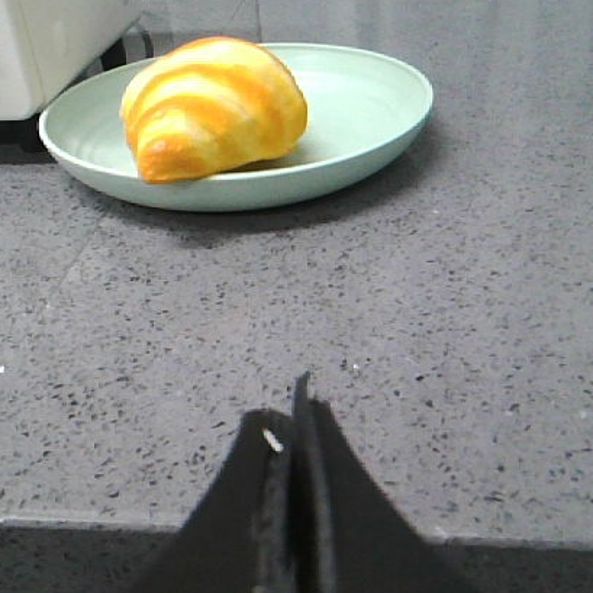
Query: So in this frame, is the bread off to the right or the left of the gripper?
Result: Left
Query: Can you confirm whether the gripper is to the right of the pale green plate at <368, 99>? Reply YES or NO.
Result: NO
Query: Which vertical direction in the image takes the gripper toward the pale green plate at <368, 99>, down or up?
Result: Up
